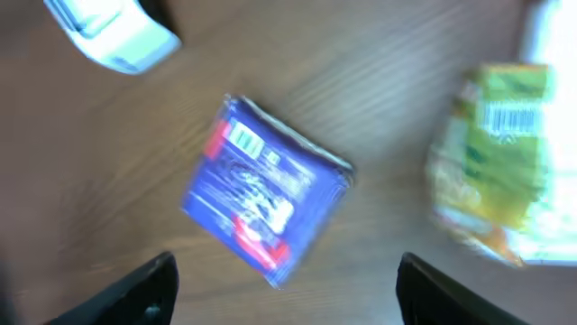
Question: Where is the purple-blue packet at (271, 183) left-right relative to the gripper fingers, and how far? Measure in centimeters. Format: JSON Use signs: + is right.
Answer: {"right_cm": -1.3}

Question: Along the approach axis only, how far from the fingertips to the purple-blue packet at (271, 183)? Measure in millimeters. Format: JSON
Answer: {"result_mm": 145}

